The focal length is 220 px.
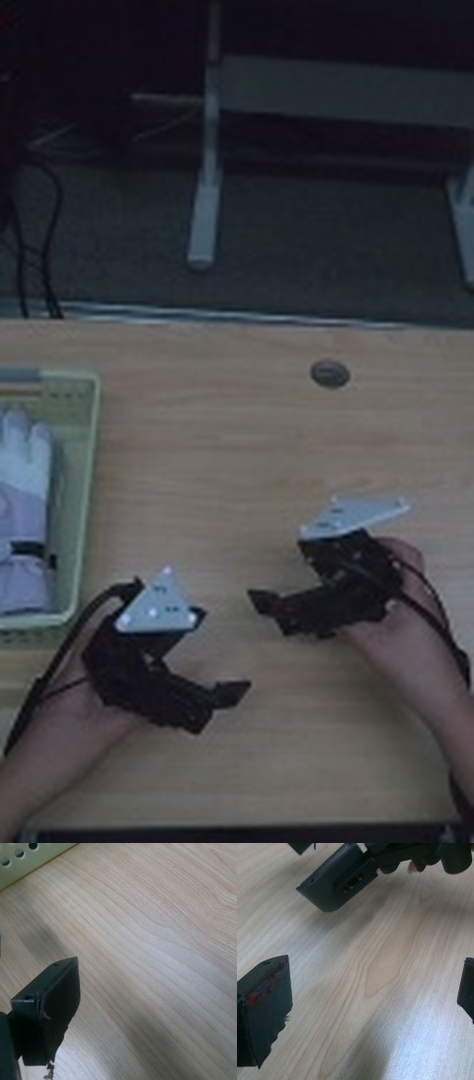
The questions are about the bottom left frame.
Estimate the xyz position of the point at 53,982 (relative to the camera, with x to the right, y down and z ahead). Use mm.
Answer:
(-19, 6, 65)

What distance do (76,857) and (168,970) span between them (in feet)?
0.52

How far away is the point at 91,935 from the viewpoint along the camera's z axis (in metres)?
0.17

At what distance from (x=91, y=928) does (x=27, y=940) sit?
5.4cm

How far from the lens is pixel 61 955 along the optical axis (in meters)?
0.17

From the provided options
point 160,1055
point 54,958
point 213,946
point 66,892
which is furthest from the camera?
point 66,892

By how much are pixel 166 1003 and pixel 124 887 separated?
11.2cm

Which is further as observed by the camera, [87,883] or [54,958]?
[87,883]

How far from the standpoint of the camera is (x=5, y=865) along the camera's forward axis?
0.21m

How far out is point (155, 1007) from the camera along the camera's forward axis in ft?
0.45

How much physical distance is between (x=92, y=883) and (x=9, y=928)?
0.274 feet

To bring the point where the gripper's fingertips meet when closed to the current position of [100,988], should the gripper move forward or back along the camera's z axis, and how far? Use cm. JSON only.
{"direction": "forward", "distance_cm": 4.0}

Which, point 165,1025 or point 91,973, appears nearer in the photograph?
point 165,1025

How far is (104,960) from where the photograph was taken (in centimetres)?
16.1

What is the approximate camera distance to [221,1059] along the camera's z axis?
0.380 ft

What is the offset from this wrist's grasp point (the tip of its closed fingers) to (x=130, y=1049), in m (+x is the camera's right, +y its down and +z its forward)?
(-0.012, 0.047, 0.017)

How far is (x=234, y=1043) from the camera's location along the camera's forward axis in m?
0.12

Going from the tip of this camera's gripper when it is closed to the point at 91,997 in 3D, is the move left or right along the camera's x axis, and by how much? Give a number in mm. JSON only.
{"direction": "left", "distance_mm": 37}

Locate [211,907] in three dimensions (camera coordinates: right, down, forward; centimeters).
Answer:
(7.5, -4.3, 16.6)

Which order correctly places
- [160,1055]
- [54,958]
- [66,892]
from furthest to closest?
[66,892] → [54,958] → [160,1055]

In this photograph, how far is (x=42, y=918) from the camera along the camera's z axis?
193mm

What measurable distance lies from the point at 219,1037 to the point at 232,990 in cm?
3.1

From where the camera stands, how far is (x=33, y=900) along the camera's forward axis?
0.673ft

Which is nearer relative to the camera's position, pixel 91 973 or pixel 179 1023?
pixel 179 1023

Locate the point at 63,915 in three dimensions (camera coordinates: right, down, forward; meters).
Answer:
(-0.047, -0.040, 0.190)

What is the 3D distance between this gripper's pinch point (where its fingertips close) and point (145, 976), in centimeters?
3.8

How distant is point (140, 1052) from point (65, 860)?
0.20m
